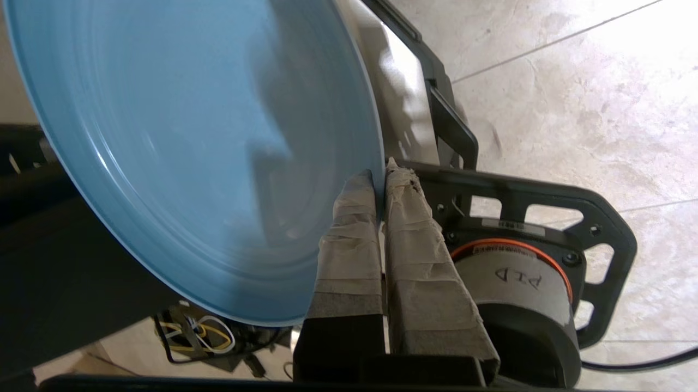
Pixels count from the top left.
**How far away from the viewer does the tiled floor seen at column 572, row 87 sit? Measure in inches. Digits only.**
22.6

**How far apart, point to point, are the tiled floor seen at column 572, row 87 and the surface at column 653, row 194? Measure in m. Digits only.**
0.241

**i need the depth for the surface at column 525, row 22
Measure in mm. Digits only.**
557

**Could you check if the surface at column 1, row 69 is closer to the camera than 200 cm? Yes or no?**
yes

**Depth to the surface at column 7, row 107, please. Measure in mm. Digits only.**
1291

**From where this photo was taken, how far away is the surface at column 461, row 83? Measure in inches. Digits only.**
25.1

